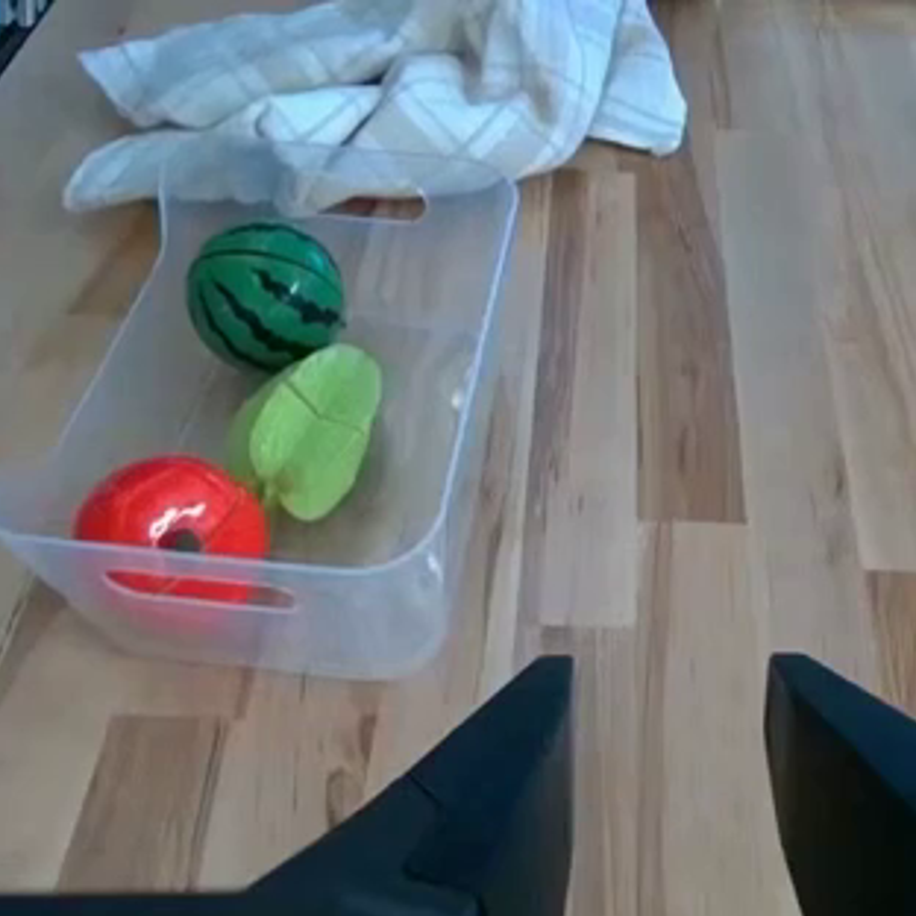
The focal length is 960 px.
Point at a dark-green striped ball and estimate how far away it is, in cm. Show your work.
Location: (265, 292)
Edge pixels: (189, 297), (342, 297)
Size in pixels = 342 - 189 = 153 px
True size ≈ 5.7 cm
Distance = focal length × true size / size in pixels = 960 × 5.7 / 153 = 35.8 cm
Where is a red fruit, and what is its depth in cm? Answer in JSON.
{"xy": [168, 503], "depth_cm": 30.0}
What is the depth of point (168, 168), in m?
0.448
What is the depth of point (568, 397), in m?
0.410
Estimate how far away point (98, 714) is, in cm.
31.5
